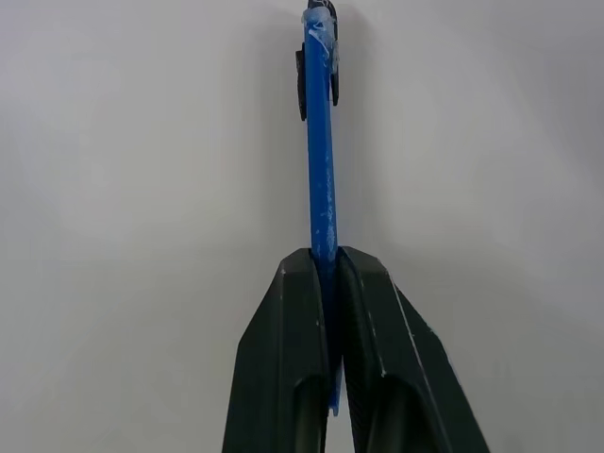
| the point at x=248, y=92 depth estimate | 11 cm |
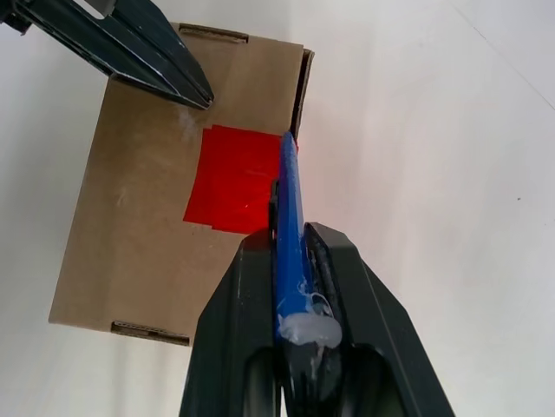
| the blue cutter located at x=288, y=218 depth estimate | 8 cm |
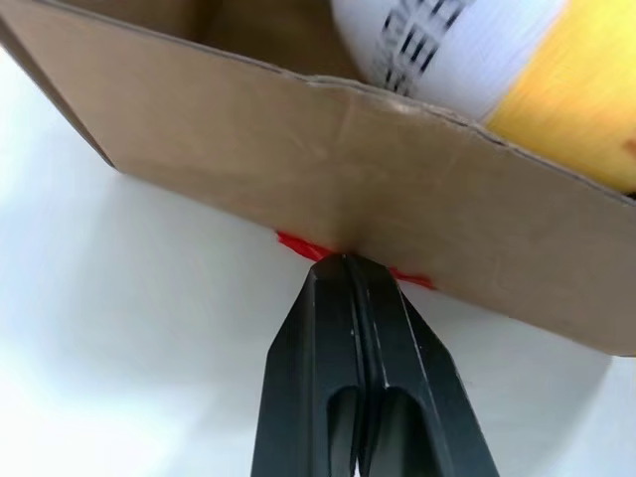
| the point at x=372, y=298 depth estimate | 7 cm |
